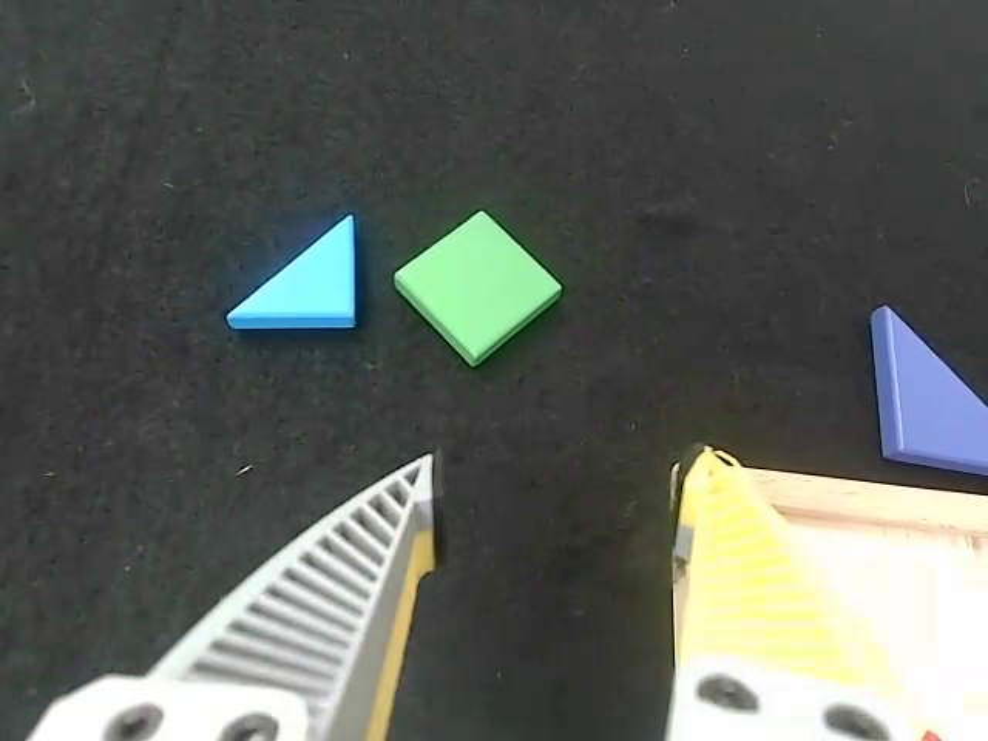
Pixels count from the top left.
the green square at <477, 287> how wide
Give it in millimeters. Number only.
35
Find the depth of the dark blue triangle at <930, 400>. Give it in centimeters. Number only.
20.2
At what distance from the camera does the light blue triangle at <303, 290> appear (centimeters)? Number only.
19.4
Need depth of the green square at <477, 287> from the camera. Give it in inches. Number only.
7.8
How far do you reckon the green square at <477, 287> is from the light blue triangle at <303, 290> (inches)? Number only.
1.9
